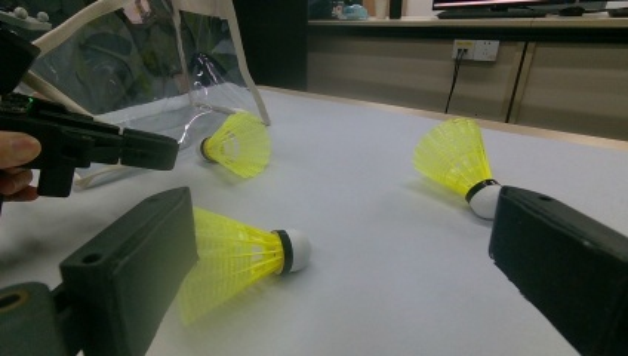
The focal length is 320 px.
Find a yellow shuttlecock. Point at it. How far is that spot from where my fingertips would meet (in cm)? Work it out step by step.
Where the fingertips would meet: at (339, 202), depth ≈ 11.2 cm
Yellow shuttlecock: at (236, 147), depth ≈ 32.0 cm
Forward = object depth − fingertip depth = 32.0 − 11.2 = 20.8 cm
Right of the fingertips ≈ -8.5 cm
Down from the fingertips ≈ -3.9 cm
Total distance = √(forward² + right² + down²) = √(20.8² + (-8.5)² + (-3.9)²) = 22.8 cm
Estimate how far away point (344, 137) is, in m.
0.409
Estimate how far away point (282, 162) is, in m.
0.351
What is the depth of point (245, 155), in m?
0.321
